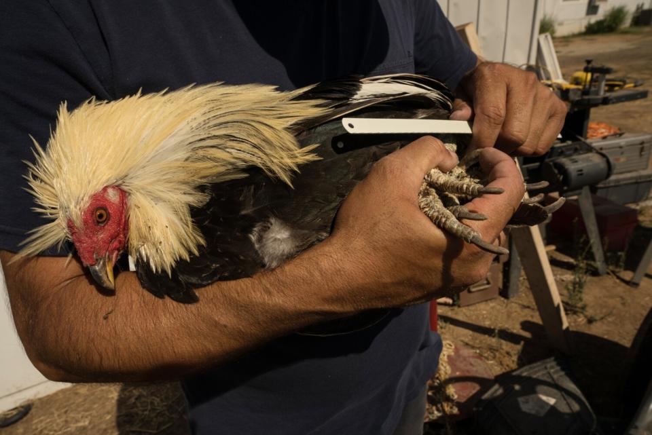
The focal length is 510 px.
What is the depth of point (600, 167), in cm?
150.7
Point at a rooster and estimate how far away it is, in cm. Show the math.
Position in the image: (214, 176)
Endpoints: (41, 213), (448, 111)
Size in the image = sqrt((448 - 41)^2 + (213 - 111)^2) = 420 px
Real size ≈ 43.1 cm
Distance = focal length * real size / size in the image = 510 * 43.1 / 420 = 52.3 cm
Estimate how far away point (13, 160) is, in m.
0.480
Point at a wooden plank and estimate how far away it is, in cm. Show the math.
Position in the image: (542, 286)
Endpoints: (523, 227), (566, 352)
Size in the image = sqrt((566 - 523)^2 + (352 - 227)^2) = 132 px
Real size ≈ 36.1 cm
Distance = focal length * real size / size in the image = 510 * 36.1 / 132 = 139.5 cm
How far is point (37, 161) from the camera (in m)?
0.497
